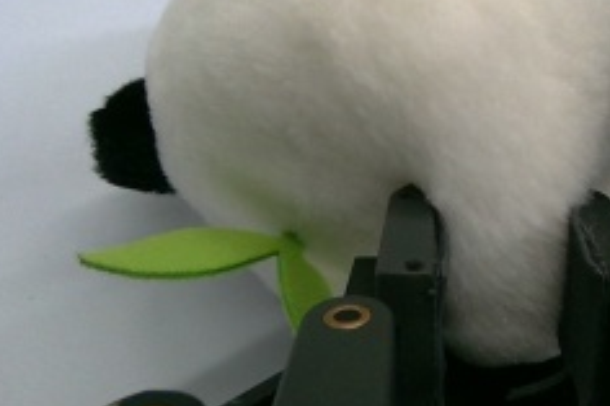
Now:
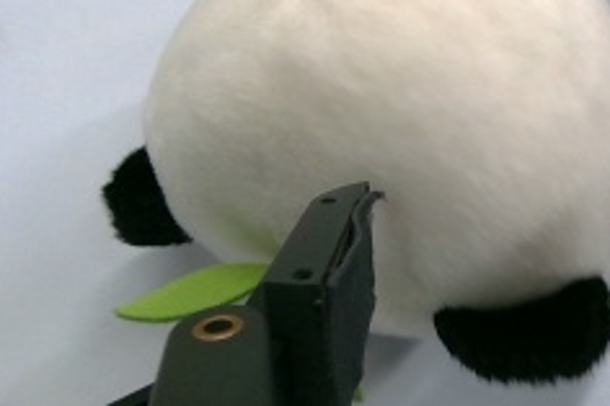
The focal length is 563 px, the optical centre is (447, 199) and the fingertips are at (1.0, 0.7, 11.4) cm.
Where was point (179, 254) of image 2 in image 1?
[159, 204]
